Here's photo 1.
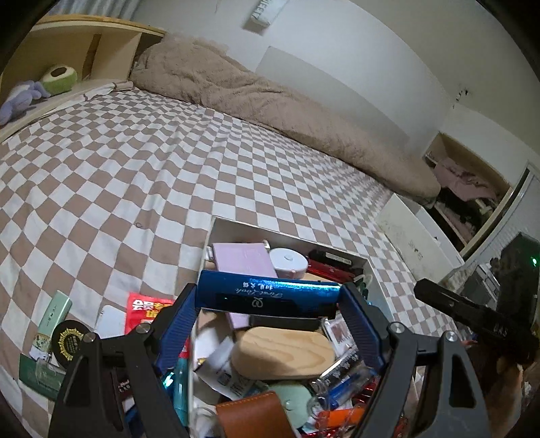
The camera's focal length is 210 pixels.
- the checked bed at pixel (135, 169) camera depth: 0.313 metres
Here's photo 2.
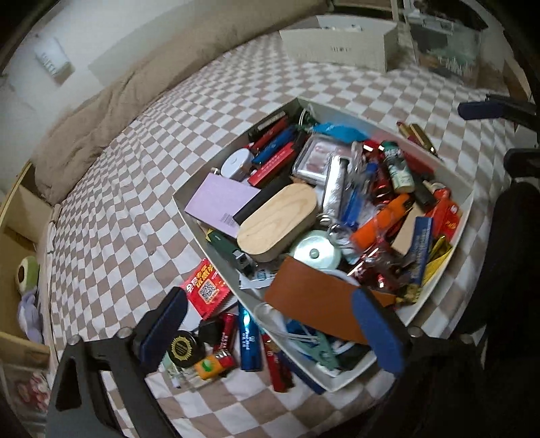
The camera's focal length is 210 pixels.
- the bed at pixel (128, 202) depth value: 0.404 metres
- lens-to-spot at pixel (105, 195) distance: 0.454 metres
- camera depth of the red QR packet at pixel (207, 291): 0.239 metres
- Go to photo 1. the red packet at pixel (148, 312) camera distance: 0.168 metres
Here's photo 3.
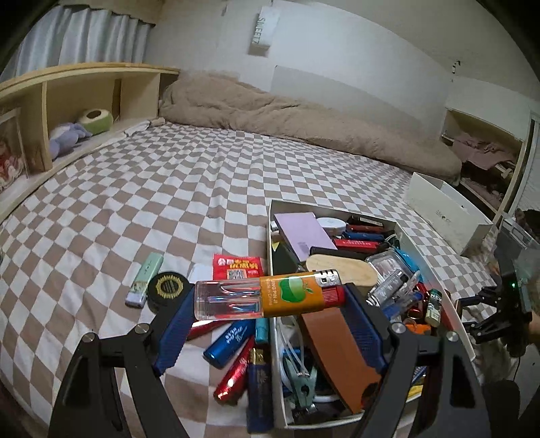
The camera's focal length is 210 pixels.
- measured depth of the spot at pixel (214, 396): 0.133 metres
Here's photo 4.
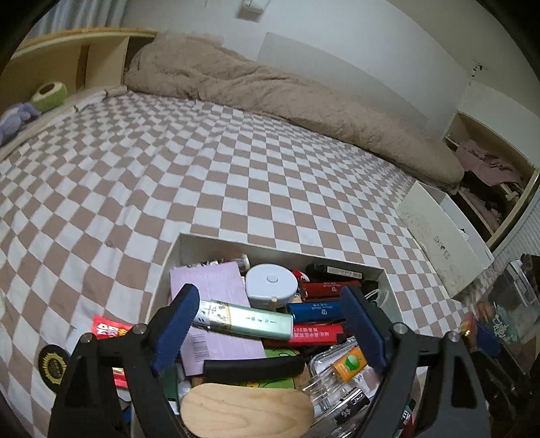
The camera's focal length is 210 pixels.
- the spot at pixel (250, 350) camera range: 0.142 metres
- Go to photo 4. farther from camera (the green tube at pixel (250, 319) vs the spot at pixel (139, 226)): the spot at pixel (139, 226)
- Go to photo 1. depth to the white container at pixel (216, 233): 0.249 metres
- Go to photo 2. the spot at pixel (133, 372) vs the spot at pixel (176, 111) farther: the spot at pixel (176, 111)
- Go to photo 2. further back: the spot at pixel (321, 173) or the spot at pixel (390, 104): the spot at pixel (390, 104)
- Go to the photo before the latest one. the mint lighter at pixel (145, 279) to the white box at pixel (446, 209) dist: 0.736 metres
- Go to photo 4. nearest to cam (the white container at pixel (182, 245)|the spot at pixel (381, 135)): the white container at pixel (182, 245)
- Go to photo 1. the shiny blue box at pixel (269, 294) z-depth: 0.105 metres
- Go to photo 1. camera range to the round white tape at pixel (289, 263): 0.251 metres
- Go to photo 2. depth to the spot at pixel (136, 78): 0.602 metres
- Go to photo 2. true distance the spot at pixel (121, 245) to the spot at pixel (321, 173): 0.394 metres
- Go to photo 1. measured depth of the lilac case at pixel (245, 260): 0.222 metres
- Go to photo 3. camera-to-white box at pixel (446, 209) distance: 0.455 metres
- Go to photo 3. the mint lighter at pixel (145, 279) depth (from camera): 0.204 metres
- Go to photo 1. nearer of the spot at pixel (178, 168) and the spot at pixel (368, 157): the spot at pixel (178, 168)
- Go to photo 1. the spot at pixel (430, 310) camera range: 0.390 metres
